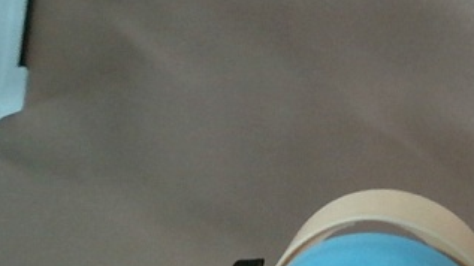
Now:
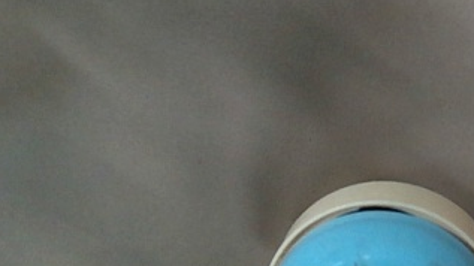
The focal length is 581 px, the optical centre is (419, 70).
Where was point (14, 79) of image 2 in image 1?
[96, 63]
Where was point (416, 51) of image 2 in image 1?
[412, 40]
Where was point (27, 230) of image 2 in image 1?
[106, 183]
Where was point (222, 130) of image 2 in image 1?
[260, 103]
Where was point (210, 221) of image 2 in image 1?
[250, 175]
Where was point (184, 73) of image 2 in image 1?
[230, 58]
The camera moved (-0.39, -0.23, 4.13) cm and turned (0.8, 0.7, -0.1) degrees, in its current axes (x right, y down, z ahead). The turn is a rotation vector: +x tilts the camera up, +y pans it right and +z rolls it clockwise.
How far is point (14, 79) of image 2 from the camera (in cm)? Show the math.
In image 1: (96, 63)
Lens distortion: too large to triangulate
Estimated depth ≈ 15.5 cm
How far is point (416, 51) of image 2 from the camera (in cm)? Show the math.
In image 1: (412, 40)
Lens distortion: small
With the camera's turn undone = (412, 40) rotated by (-0.8, -0.7, 0.1) degrees = (405, 48)
Parallax in x = 405 - 416 = -11 px
Pixels from centre = 405 - 419 = -14 px
Depth = (focal length × move right - pixels from centre × move ahead) / parallax = (581 × (-0.39) - (-14) × 4.13) / (-11) = (-226.59 - (-57.82)) / (-11) = -168.77 / (-11) = 15.3 cm
